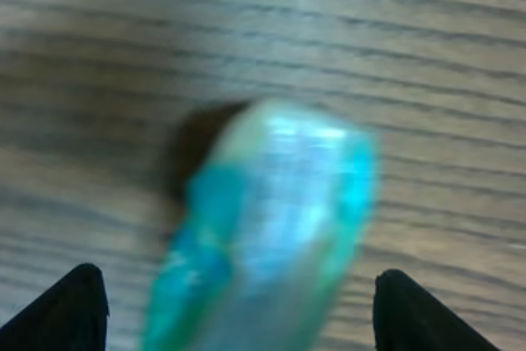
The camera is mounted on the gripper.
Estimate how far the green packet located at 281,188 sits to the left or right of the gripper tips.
0.8 cm to the right.
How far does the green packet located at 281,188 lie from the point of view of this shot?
12.7 cm.
